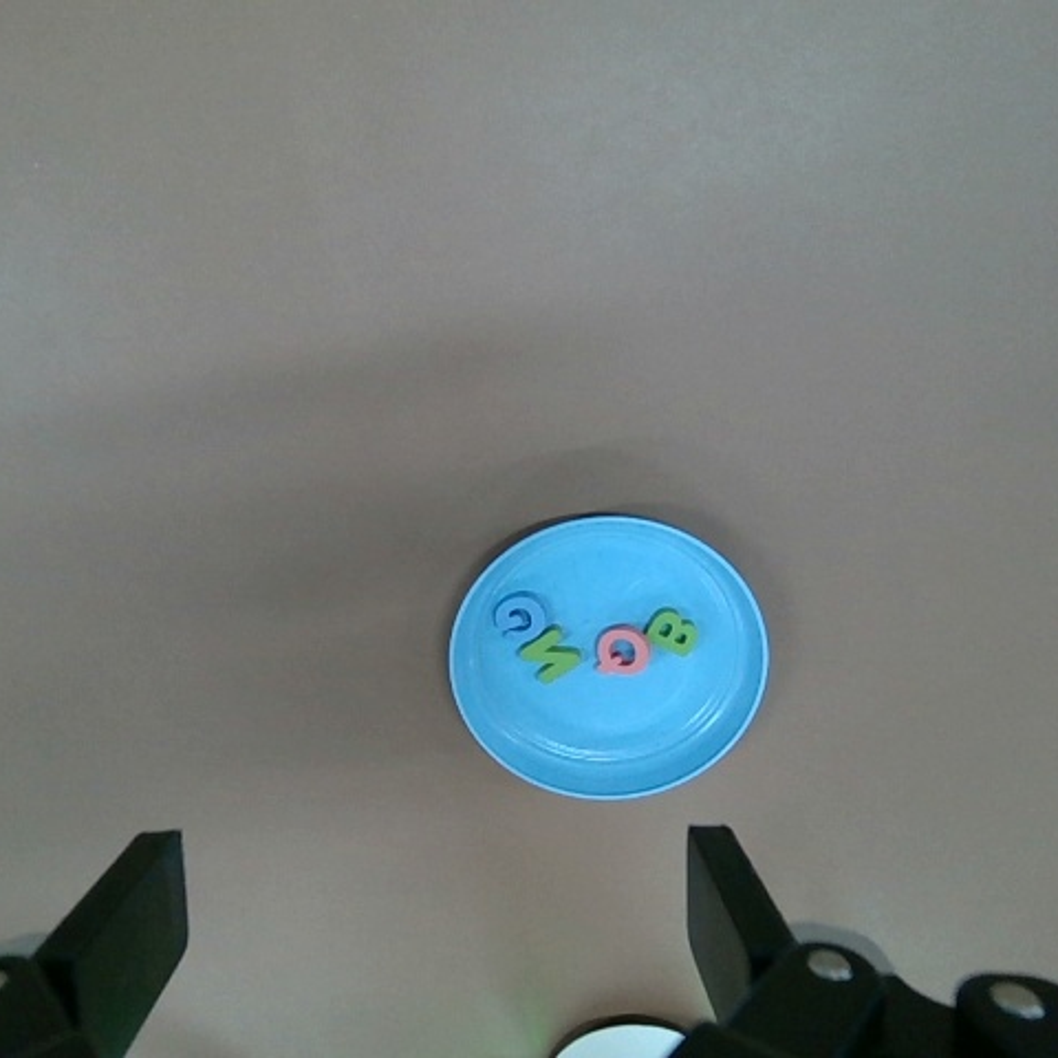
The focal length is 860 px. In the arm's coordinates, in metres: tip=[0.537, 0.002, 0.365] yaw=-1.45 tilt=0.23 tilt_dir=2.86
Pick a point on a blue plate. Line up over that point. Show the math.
Blue plate: at (607, 649)
Spot straight below the gripper: (521, 435)
Error right in the picture ≈ 0.054 m
Error up in the picture ≈ -0.136 m
Picture right, in the arm's axes = (cos(yaw), sin(yaw)) = (cos(-1.45), sin(-1.45)) = (0.121, -0.993)
Picture up, in the arm's axes = (-sin(yaw), cos(yaw)) = (0.993, 0.121)
Move = error right × picture right + error up × picture up = 0.054 × (0.121, -0.993) + (-0.136) × (0.993, 0.121) = (-0.129, -0.070) m
Target = tip + move = (0.537, 0.002) + (-0.129, -0.070) = (0.408, -0.068) m
Length of the move = √((-0.129)² + (-0.070)²) = 0.147 m
Lined up already (within 0.02 m)? 0.147 ≥ 0.02, so no
